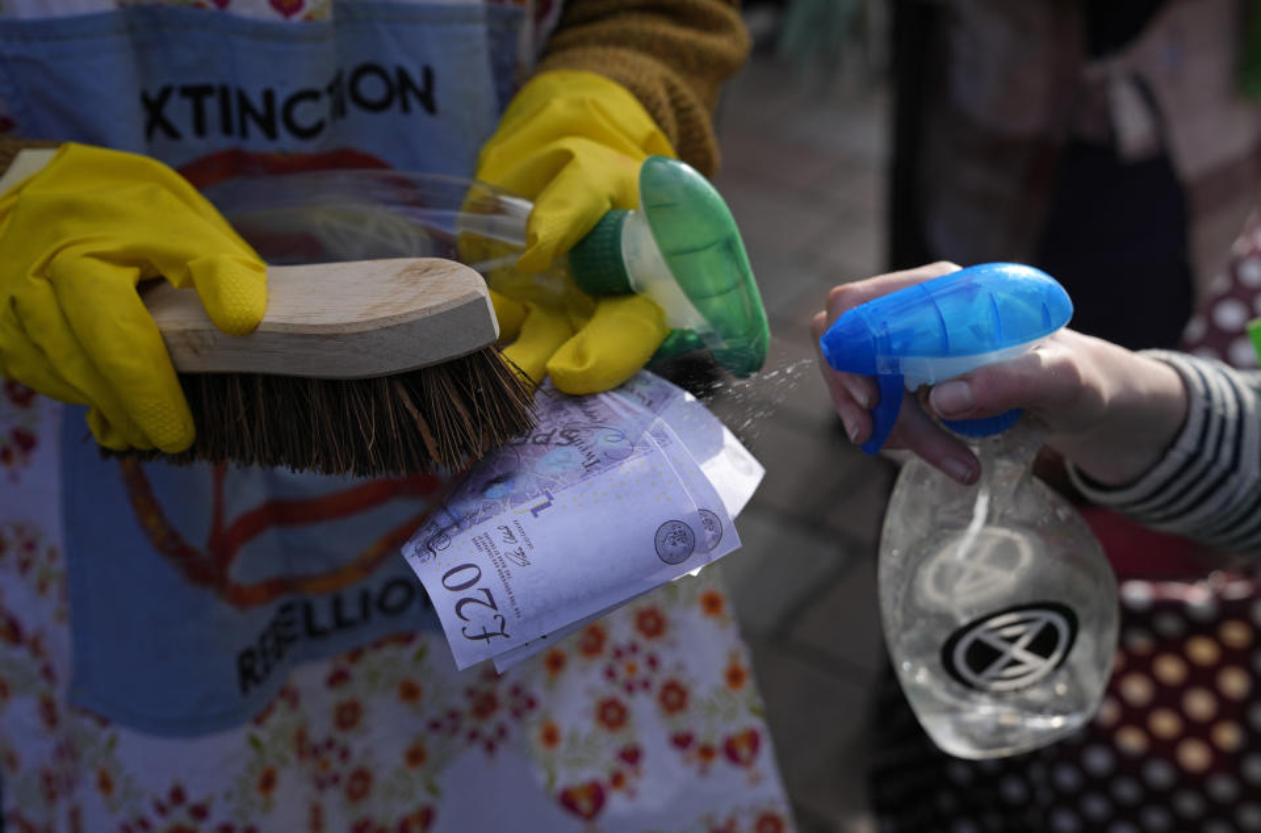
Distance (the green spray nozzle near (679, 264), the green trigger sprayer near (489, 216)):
13cm
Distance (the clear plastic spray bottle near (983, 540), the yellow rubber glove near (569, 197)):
25cm
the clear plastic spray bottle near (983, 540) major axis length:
22cm
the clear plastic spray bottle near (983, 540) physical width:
9cm
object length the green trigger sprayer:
24cm
